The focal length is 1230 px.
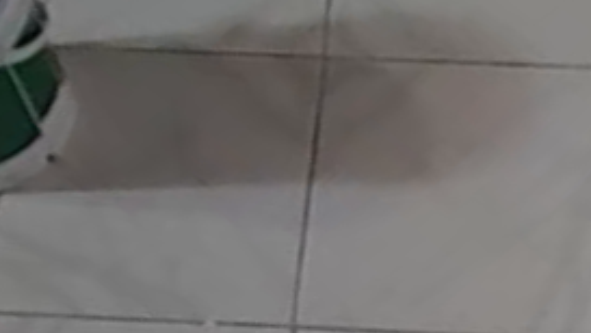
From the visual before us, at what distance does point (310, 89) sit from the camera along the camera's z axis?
1.217 meters

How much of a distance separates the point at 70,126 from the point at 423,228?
13.43 inches

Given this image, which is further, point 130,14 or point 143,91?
point 130,14

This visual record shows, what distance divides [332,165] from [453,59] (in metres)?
0.173

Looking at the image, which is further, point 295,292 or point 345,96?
point 345,96

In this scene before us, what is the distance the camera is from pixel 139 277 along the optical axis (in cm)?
112.5

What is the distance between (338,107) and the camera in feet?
4.001

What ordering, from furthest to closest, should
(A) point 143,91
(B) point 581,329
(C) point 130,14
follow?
(C) point 130,14, (A) point 143,91, (B) point 581,329

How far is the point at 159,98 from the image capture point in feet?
3.909

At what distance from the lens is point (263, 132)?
4.031 feet

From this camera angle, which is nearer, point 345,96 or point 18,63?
point 18,63

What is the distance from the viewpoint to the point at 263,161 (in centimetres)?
123.9

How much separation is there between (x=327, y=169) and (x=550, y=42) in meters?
0.279

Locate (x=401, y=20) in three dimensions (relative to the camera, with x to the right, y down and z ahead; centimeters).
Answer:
(10.7, -14.7, 124.1)

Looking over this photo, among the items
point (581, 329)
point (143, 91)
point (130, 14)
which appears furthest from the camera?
point (130, 14)

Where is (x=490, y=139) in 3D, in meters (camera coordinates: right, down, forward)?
(0.186, -0.026, 1.170)

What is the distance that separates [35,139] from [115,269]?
5.72 inches

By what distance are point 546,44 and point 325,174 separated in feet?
0.906

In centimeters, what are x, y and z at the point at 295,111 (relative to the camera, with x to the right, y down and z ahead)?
(0.0, -5.4, 122.6)

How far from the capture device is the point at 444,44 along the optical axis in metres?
1.222

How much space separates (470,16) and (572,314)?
0.343 metres

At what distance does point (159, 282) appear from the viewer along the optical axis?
111.8 cm

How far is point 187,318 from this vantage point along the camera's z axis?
3.634ft
